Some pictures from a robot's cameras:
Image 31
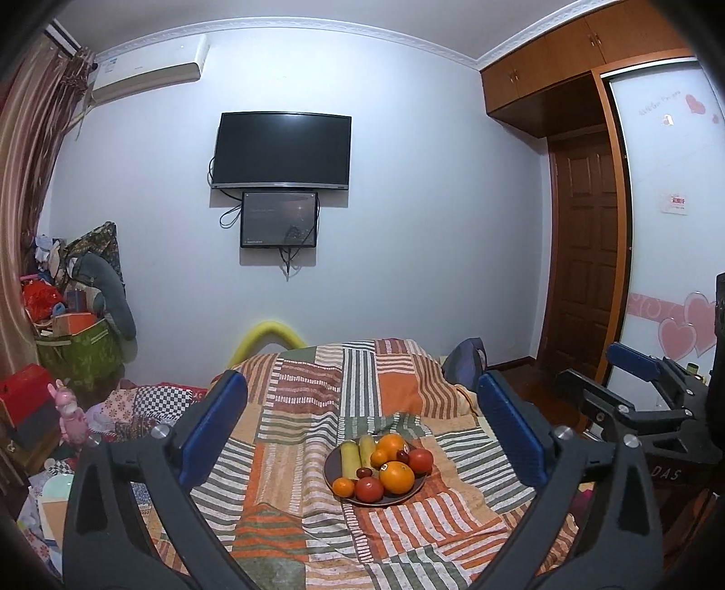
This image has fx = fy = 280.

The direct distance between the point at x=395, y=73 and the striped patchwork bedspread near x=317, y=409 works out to 194 cm.
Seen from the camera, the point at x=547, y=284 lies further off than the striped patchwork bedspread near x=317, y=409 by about 137 cm.
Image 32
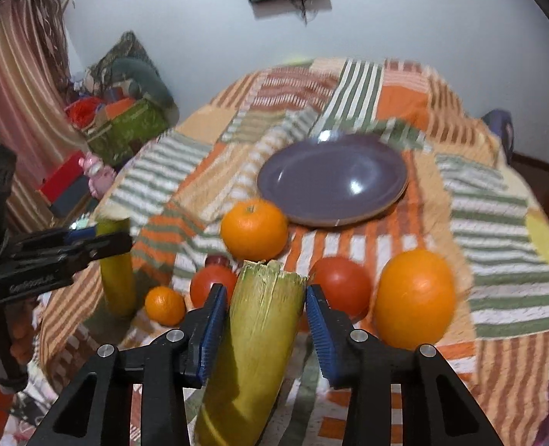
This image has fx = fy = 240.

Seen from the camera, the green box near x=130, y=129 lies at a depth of 120 cm.
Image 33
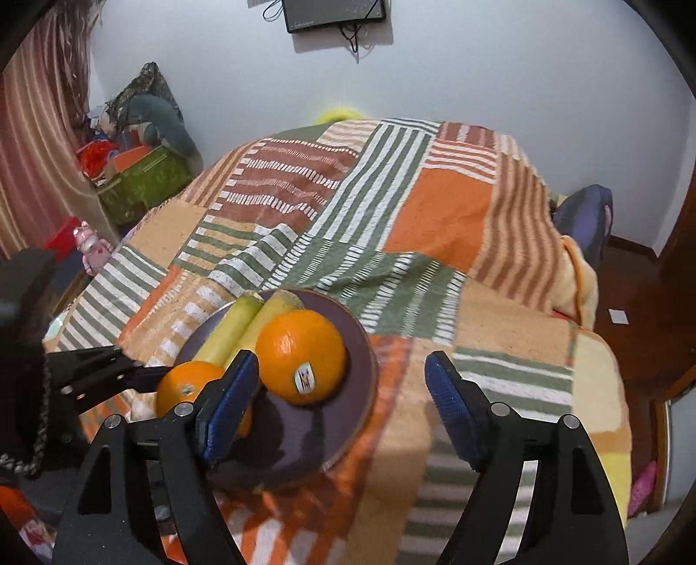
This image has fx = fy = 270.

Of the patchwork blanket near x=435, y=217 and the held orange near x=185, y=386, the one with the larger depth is the patchwork blanket.
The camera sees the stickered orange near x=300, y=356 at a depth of 17 cm.
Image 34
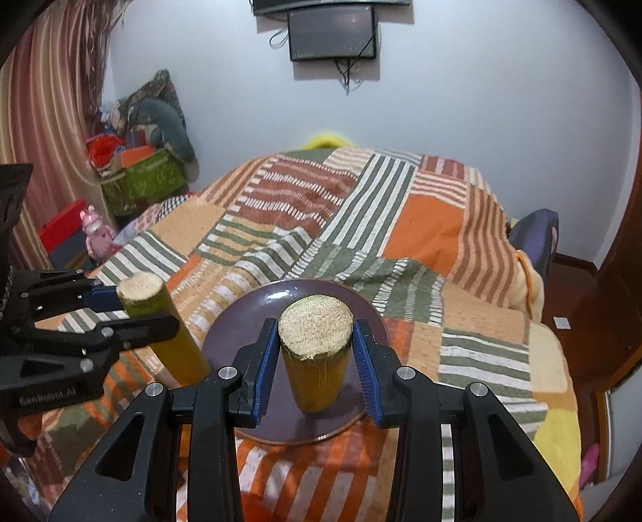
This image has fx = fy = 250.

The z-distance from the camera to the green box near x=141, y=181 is 111 cm.
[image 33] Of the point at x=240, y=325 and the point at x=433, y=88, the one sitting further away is the point at x=433, y=88.
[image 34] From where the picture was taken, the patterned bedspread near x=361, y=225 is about 40 cm away.
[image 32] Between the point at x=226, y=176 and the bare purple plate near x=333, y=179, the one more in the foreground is the bare purple plate near x=333, y=179.
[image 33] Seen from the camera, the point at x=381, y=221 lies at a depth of 33 cm.
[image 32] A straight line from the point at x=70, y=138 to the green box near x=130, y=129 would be 51 cm long.
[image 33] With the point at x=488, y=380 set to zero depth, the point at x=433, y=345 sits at 3 cm.
